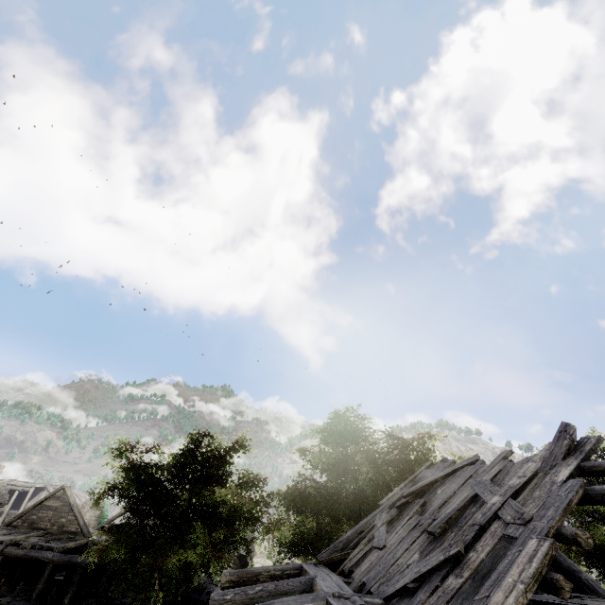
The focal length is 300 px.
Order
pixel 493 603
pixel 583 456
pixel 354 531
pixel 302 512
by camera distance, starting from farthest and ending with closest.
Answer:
pixel 302 512 > pixel 354 531 > pixel 583 456 > pixel 493 603

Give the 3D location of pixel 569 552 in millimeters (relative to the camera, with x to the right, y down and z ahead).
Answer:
(14387, 13470, 16297)

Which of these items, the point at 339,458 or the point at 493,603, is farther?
the point at 339,458

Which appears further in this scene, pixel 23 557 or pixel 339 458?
pixel 23 557

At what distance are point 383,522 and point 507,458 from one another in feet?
12.6

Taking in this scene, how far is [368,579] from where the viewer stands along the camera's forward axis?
260 inches

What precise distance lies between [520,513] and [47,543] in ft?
97.2

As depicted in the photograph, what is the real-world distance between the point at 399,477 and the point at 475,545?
12.6m

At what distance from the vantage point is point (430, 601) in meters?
4.59

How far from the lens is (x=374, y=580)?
6.31 meters

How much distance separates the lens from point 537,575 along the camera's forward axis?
144 inches

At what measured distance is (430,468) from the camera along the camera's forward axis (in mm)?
10828

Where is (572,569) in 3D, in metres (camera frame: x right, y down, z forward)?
(6.68, 6.61, 7.49)

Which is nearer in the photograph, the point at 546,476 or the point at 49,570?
the point at 546,476

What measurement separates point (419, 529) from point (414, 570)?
1.67m

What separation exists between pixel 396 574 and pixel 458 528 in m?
1.52

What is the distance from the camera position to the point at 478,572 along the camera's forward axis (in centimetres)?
449

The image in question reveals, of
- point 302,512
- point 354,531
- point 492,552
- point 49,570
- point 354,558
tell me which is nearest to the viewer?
point 492,552

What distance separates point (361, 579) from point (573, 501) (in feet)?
15.9

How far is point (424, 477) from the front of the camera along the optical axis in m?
9.88

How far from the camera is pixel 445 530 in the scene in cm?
616

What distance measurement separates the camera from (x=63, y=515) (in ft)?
76.5

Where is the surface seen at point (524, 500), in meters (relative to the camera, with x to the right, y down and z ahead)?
(3.86, 3.45, 5.27)
